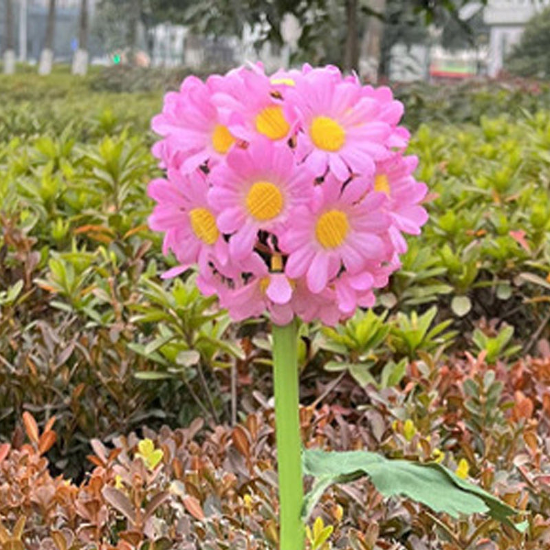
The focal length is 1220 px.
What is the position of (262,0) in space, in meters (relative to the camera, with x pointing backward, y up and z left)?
(-10.56, 2.37, 0.11)

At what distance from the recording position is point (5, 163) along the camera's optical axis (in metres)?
4.80

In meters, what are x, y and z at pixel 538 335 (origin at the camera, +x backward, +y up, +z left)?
(-3.34, -0.16, -0.72)

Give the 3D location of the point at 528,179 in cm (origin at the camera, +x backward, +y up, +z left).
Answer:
(-472, 37, -98)

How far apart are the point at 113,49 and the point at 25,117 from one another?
216 ft

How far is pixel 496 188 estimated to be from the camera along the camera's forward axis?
13.6 ft

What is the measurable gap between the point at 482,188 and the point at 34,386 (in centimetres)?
199

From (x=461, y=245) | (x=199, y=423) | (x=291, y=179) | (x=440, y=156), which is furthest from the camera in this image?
(x=440, y=156)

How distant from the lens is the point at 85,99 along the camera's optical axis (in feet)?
45.0

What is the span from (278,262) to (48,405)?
4.83 feet

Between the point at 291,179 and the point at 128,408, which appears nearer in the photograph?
the point at 291,179

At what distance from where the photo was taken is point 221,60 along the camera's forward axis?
158 ft

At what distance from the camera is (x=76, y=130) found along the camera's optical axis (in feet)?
21.8

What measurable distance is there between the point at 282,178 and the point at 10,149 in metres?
3.67

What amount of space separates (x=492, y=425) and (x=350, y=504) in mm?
498

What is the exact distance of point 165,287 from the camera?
10.2ft

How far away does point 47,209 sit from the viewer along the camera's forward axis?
147 inches

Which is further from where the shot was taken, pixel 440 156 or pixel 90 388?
pixel 440 156

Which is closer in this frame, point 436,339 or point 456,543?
point 456,543

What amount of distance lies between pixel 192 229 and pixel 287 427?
0.24 meters

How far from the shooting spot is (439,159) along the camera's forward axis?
5168 millimetres

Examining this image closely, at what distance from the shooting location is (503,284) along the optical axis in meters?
3.40

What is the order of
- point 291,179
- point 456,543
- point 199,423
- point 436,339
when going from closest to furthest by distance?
point 291,179
point 456,543
point 199,423
point 436,339
